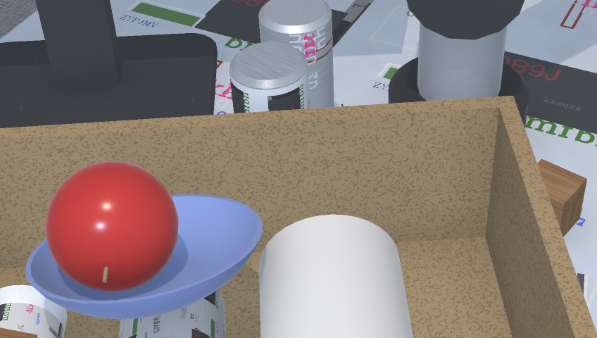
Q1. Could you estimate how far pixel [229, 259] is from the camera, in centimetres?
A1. roughly 61.7 centimetres

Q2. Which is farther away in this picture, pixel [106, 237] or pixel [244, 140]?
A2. pixel [244, 140]

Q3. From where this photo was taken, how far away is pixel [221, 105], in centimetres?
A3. roughly 87.4 centimetres

